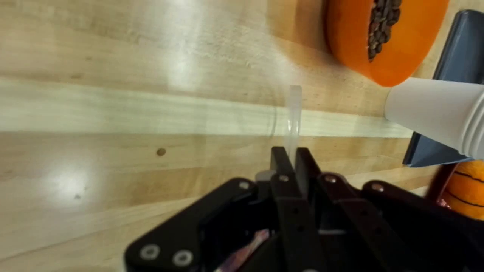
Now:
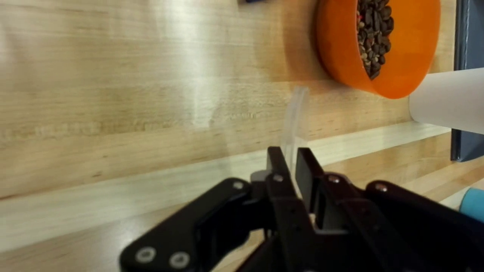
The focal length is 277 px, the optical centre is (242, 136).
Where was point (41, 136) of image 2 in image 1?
[21, 12]
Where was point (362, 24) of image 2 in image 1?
[373, 5]
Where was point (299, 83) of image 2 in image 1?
[299, 47]
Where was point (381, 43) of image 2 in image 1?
[383, 31]
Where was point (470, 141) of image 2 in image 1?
[423, 152]
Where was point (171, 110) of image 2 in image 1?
[170, 31]
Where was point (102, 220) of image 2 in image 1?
[71, 126]
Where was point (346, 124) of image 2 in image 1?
[328, 102]
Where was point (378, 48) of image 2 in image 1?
[379, 36]
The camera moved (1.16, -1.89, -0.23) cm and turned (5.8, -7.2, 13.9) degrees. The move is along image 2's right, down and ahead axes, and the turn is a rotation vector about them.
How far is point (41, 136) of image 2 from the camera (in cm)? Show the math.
Match in image 1: (21, 12)
Lens distortion: small
With the camera's turn undone = (21, 12) rotated by (-5.8, 7.2, -13.9) degrees = (61, 99)
Parallax in y = 99 - 136 = -37 px
Pixels from centre = 99 - 136 = -37 px
Depth = (focal length * move down - pixels from centre * move ahead) / parallax = (277 * (-1.89) - (-37) * (-0.23)) / (-37) = (-523.53 - 8.51) / (-37) = -532.04 / (-37) = 14.4 cm
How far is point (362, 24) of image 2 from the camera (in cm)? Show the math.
Match in image 1: (373, 5)
Lens distortion: small
With the camera's turn undone = (373, 5) rotated by (-5.8, 7.2, -13.9) degrees = (377, -1)
Parallax in y = -1 - 24 = -25 px
Pixels from centre = -1 - 136 = -137 px
Depth = (focal length * move down - pixels from centre * move ahead) / parallax = (277 * (-1.89) - (-137) * (-0.23)) / (-25) = (-523.53 - 31.51) / (-25) = -555.04 / (-25) = 22.2 cm
